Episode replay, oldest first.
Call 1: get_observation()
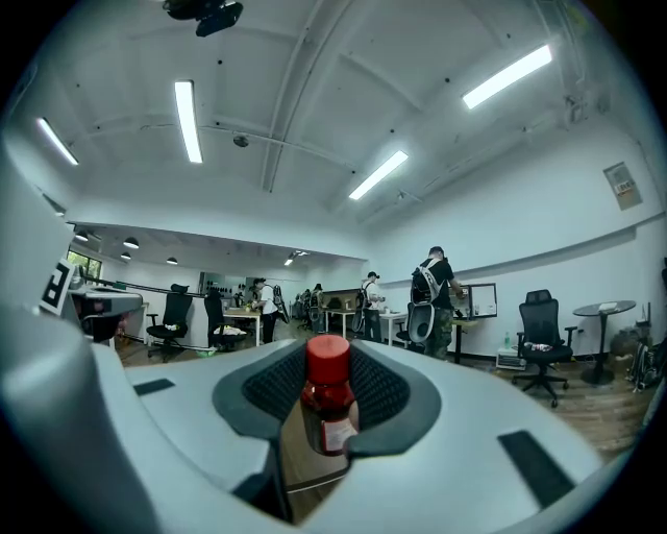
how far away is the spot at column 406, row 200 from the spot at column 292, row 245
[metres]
about 2.64 m
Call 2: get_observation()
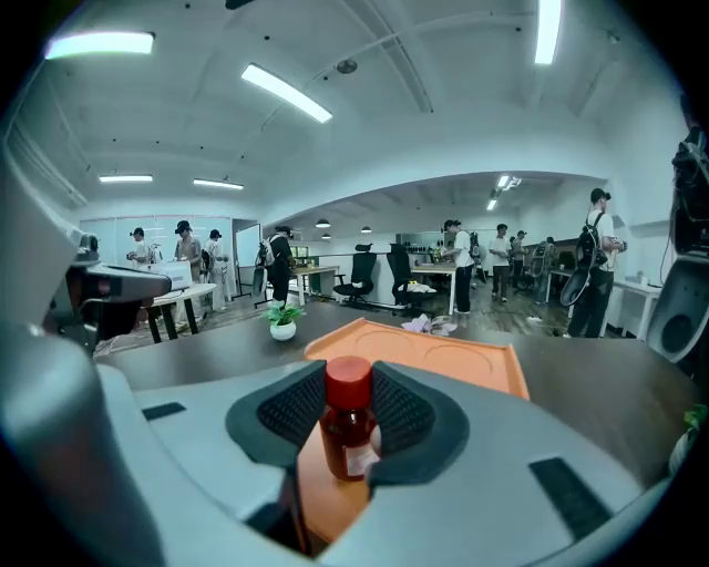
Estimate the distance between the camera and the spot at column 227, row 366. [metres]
about 0.29 m
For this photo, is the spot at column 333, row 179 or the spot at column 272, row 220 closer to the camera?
the spot at column 333, row 179
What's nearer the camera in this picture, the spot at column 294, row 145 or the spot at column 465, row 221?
the spot at column 294, row 145
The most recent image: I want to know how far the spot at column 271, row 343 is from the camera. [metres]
about 0.39 m
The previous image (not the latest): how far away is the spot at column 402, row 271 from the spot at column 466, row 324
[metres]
about 1.83 m
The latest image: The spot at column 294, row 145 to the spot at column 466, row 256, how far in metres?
about 4.11 m
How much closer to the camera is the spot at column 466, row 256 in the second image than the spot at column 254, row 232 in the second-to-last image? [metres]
0.67 m
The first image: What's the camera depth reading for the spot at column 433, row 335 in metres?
about 1.62 m
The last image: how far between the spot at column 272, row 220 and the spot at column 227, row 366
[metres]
about 5.38 m
